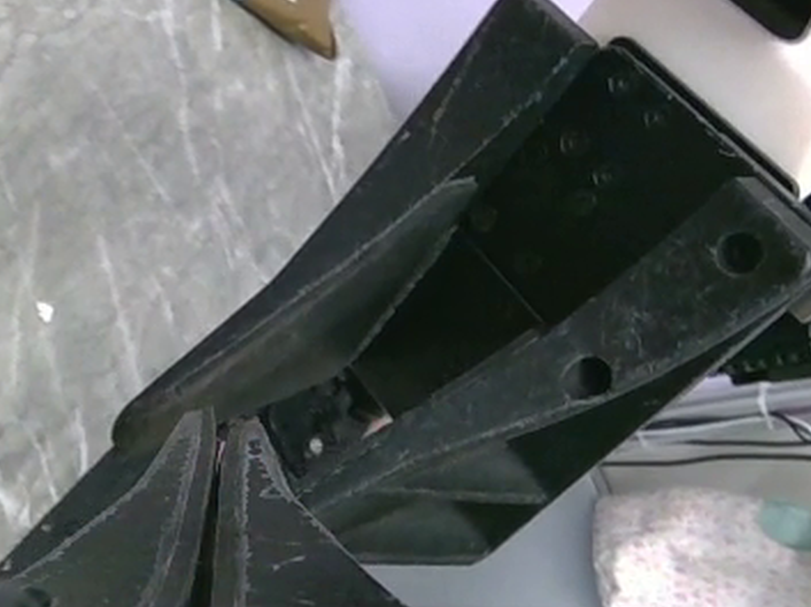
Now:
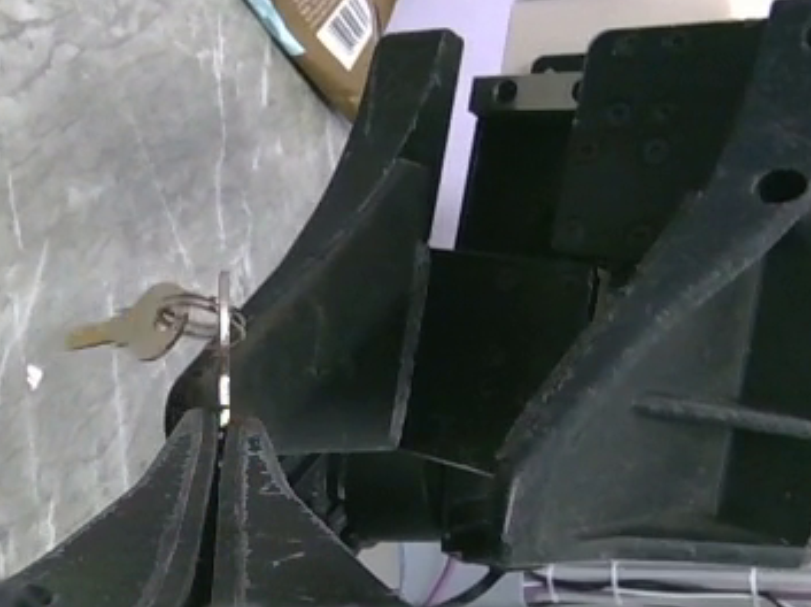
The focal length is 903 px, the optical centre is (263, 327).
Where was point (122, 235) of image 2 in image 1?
[103, 185]
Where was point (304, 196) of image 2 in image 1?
[272, 123]
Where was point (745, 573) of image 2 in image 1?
[754, 397]
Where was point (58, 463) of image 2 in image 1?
[78, 378]
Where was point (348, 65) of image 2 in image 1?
out of view
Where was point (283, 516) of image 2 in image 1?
on the gripper
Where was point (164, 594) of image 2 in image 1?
on the gripper
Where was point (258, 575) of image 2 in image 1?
on the gripper
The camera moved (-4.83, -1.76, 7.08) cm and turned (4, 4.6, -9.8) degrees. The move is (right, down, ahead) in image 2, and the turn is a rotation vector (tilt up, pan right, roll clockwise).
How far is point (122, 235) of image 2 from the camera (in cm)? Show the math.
Match in image 1: (103, 185)
Lens distortion: small
Corrected for the turn = (103, 185) rotated by (-4, -4.6, 9.8) degrees = (51, 215)
Parallax in x = 51 - 122 = -71 px
Pixels from centre = 51 - 263 = -212 px
Depth = (focal length · move right - pixels from centre · move ahead) / parallax = (903 · (-4.83) - (-212) · 7.08) / (-71) = (-4361.49 - (-1500.96)) / (-71) = -2860.53 / (-71) = 40.3 cm
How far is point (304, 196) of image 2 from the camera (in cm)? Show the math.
Match in image 1: (272, 123)
Lens distortion: small
Corrected for the turn = (272, 123) rotated by (-4, -4.6, 9.8) degrees = (229, 186)
Parallax in x = 229 - 304 = -75 px
Pixels from centre = 229 - 263 = -34 px
Depth = (focal length · move right - pixels from centre · move ahead) / parallax = (903 · (-4.83) - (-34) · 7.08) / (-75) = (-4361.49 - (-240.72)) / (-75) = -4120.77 / (-75) = 54.9 cm
